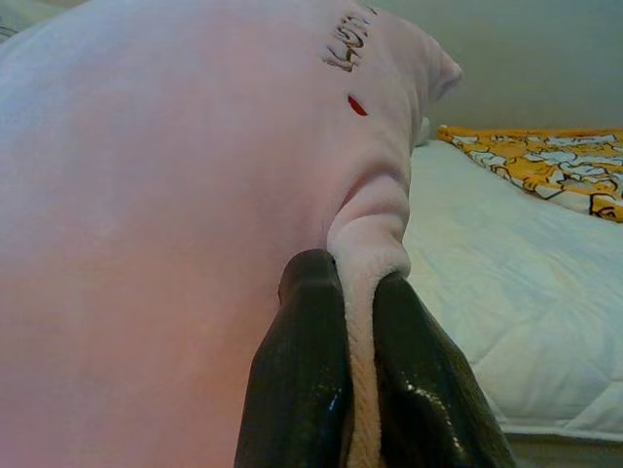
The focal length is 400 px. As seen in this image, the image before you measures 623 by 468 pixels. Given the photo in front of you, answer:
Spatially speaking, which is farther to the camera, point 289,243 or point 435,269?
point 435,269

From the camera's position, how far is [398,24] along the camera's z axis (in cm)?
20.0

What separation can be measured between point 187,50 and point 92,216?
64 mm

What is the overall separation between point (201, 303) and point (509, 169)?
1094 mm

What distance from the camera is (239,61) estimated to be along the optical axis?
12.7 centimetres

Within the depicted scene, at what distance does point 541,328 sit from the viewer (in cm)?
48.3

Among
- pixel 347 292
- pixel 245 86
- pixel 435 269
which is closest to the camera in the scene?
pixel 347 292

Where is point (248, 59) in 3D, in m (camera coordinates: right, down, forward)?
(-0.020, -0.056, 0.129)

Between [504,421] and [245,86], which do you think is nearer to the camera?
[245,86]

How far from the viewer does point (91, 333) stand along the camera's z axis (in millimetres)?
87

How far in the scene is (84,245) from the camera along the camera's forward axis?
9.3 cm

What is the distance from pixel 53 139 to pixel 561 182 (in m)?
1.027

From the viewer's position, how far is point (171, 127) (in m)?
0.110

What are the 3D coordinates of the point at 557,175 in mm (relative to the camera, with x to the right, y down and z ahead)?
(589, -137, 939)

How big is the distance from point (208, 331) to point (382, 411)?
0.044 m

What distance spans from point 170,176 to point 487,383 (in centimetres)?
44.3

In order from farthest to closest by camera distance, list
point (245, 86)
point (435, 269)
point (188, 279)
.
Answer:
point (435, 269)
point (245, 86)
point (188, 279)

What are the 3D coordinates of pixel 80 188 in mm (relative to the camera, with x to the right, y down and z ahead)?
(-58, -11, 99)

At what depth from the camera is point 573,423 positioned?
414 millimetres

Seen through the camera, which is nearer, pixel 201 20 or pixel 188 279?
pixel 188 279

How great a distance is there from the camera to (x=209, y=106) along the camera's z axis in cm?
11.5

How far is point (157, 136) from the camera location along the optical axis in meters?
0.108

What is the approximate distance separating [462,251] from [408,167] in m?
0.559
